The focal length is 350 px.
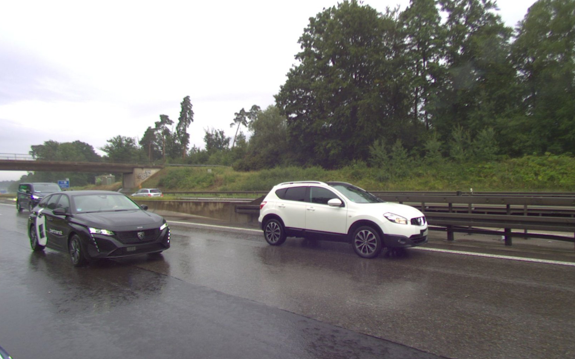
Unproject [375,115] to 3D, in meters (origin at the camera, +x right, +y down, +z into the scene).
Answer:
(12.01, -8.51, 48.67)

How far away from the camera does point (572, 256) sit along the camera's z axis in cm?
762

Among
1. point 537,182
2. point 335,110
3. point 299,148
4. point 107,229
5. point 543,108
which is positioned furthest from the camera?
point 299,148

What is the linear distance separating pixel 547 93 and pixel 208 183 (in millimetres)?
48289

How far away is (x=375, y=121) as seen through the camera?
4760 cm

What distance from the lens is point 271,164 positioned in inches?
2503

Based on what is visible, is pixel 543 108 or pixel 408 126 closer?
pixel 543 108

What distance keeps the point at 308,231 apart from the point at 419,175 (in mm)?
31709

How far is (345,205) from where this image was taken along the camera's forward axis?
7903 mm

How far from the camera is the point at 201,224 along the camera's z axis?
14176 millimetres

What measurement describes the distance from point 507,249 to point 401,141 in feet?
134

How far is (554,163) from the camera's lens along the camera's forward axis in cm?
3016

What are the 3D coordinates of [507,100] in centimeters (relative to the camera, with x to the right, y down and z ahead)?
(2911, -1025, 4749)

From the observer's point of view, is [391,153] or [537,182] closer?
[537,182]

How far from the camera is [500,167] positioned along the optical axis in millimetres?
32111

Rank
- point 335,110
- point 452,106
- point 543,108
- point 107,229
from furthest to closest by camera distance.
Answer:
point 335,110 > point 452,106 > point 543,108 > point 107,229

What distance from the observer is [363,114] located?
162ft

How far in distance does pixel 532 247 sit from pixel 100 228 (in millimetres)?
9494

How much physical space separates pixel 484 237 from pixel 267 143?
195 ft

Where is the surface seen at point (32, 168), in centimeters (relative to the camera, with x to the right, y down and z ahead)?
(-4497, -190, 6157)

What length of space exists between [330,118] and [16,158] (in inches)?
2075

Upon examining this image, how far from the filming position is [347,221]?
24.8 feet

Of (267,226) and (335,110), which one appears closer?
(267,226)
